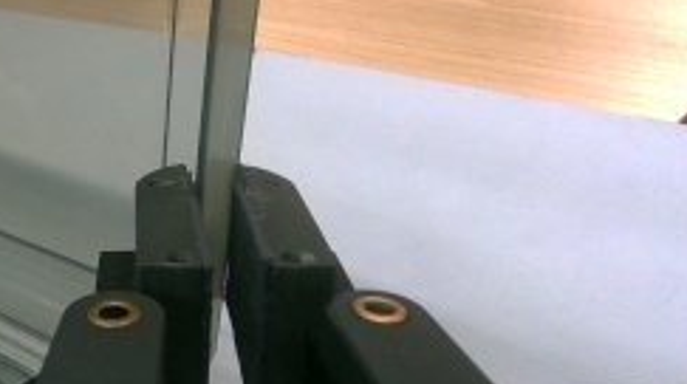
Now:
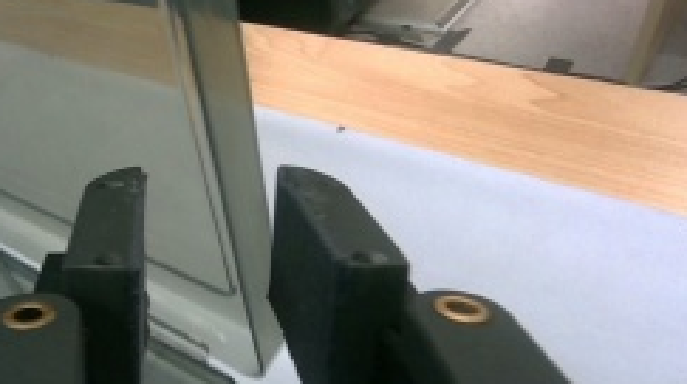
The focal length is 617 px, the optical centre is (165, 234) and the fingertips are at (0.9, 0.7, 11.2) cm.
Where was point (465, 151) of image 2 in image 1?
[401, 63]
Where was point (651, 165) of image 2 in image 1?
[620, 59]
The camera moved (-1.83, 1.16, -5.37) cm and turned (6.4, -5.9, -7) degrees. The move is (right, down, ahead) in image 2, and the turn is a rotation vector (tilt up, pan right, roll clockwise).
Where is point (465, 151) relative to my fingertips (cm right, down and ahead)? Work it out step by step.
Same point in image 1: (401, 63)
Lens distortion: small
Without the rotation = (401, 63) rotated by (-6.4, 5.9, 7) degrees = (486, 163)
Disparity in x = 486 - 465 = 21 px
Pixels from centre = 486 - 165 = 321 px
Depth = (focal length * move right - pixels from centre * move ahead) / disparity = (617 * (-1.83) - 321 * (-5.37)) / 21 = (-1129.11 - (-1723.77)) / 21 = 594.66 / 21 = 28.3 cm
Right of the camera = (x - centre x) * depth / focal length = (465 - 165) * 28.3 / 617 = 13.8 cm
Down from the camera = (y - centre y) * depth / focal length = (151 - 234) * 28.3 / 617 = -3.8 cm
Offset = (right, down, depth) - fingertips = (13.8, -3.8, 28.3) - (0.9, 0.7, 11.2) = (12.9, -4.5, 17.1) cm
Is that point where the fingertips would close? no
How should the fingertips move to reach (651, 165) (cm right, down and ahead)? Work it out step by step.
Same point in image 1: (620, 59)
Lens distortion: small
Without the rotation = (620, 59) rotated by (-6.4, 5.9, 7) degrees = (731, 183)
Disparity in x = 731 - 651 = 80 px
Pixels from centre = 731 - 165 = 566 px
Depth = (focal length * move right - pixels from centre * move ahead) / disparity = (617 * (-1.83) - 566 * (-5.37)) / 80 = (-1129.11 - (-3039.42)) / 80 = 1910.31 / 80 = 23.9 cm
Right of the camera ≈ 19.0 cm
Down from the camera ≈ -2.7 cm
Offset = (right, down, depth) - fingertips = (19.0, -2.7, 23.9) - (0.9, 0.7, 11.2) = (18.1, -3.4, 12.7) cm
Is that point where the fingertips would close? no
